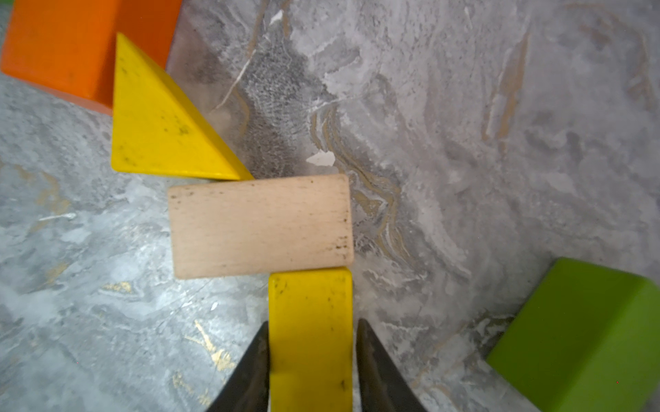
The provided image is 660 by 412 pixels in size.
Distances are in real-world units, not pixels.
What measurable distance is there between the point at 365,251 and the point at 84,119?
0.14 metres

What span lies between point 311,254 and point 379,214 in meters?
0.04

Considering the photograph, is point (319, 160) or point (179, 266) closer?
point (179, 266)

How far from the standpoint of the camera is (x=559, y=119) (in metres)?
0.11

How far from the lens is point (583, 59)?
0.11m

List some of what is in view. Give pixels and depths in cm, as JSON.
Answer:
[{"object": "tan block", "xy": [261, 227], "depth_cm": 7.6}, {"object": "yellow block", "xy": [309, 304], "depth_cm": 7.6}, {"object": "yellow wedge", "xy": [157, 133], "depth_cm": 7.4}, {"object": "orange brick", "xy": [61, 43], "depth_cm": 7.1}]

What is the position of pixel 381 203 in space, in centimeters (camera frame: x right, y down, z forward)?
(3.0, 0.0, 10.8)

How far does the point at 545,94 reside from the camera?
0.366 feet

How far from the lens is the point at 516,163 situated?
111mm

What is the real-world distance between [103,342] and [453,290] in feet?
0.53

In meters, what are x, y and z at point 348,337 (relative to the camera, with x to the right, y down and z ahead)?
(0.011, 0.042, 0.077)

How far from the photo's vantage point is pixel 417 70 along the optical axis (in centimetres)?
10.8

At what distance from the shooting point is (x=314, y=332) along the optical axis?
76 millimetres

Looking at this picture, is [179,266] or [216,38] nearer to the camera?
[179,266]

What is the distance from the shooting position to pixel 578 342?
89 millimetres

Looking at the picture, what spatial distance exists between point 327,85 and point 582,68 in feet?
0.41

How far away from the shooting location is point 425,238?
109mm

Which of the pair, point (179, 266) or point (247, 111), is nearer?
point (179, 266)
